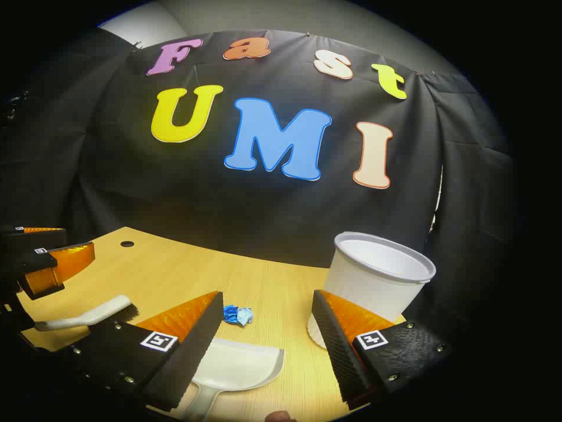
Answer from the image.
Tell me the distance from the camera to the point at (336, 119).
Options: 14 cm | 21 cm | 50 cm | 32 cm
50 cm
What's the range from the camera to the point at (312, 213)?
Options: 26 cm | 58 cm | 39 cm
58 cm
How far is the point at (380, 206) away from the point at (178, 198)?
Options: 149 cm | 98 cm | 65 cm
65 cm
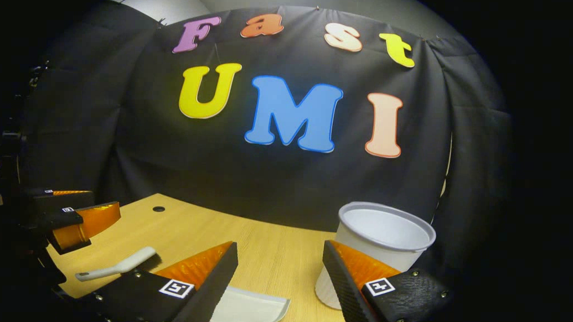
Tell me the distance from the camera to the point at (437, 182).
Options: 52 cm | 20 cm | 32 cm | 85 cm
52 cm
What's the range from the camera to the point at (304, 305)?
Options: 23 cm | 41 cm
23 cm
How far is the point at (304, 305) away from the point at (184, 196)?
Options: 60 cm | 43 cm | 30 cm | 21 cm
60 cm
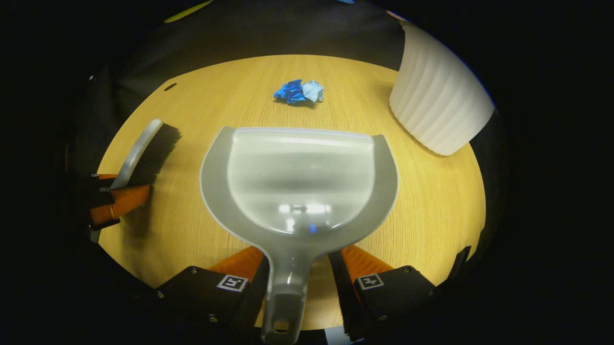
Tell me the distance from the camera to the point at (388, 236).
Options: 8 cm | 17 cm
17 cm
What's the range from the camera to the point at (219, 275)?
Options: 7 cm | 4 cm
7 cm
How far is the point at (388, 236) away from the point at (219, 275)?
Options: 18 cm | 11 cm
18 cm
